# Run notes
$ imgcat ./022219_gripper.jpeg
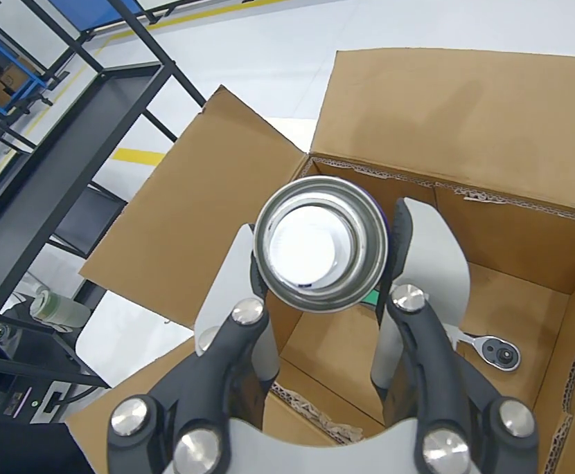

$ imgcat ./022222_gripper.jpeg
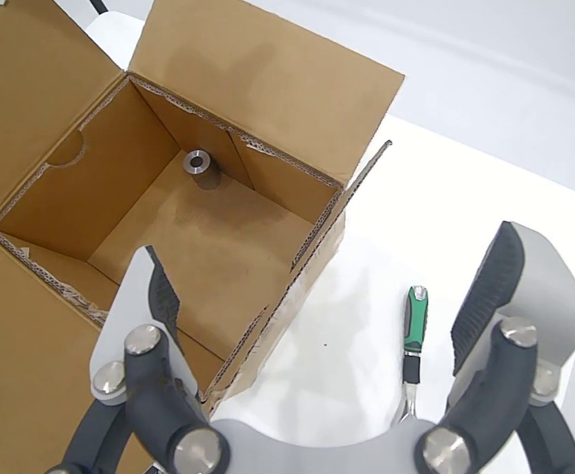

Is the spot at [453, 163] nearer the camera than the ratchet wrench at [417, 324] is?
no
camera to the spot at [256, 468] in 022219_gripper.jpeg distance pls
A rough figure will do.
The camera is 0.06 m from the spot at [256, 468] in 022219_gripper.jpeg.
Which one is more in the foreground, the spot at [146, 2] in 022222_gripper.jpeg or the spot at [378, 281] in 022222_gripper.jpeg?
The spot at [378, 281] in 022222_gripper.jpeg is nearer the lens.
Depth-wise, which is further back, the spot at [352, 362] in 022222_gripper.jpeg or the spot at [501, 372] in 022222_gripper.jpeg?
That's the spot at [352, 362] in 022222_gripper.jpeg.
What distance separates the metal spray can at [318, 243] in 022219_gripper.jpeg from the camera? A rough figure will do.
Looks like 0.09 m.
